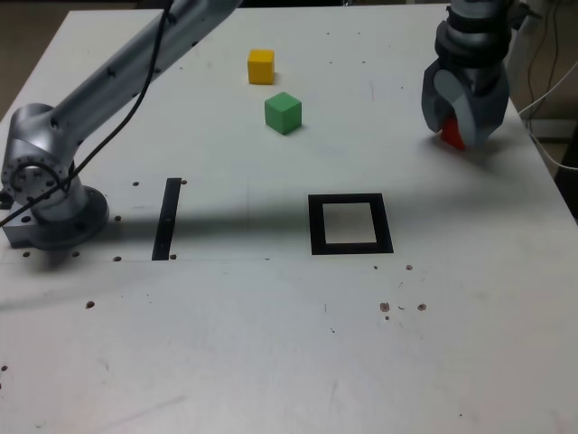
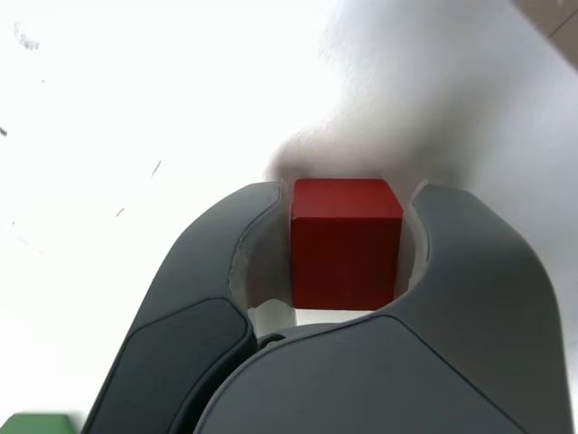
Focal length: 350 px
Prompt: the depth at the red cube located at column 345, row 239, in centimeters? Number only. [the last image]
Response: 12

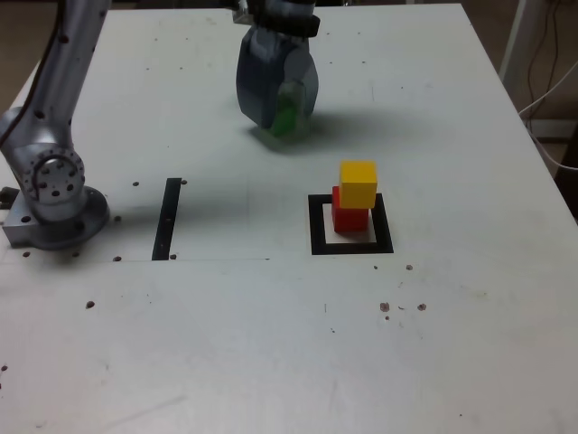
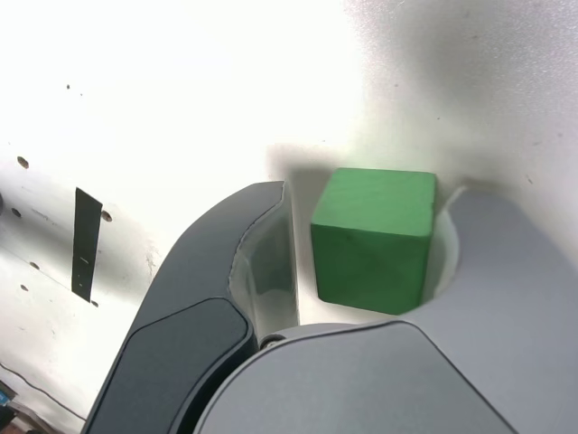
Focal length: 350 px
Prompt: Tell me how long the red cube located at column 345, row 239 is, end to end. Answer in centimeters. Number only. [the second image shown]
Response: 5

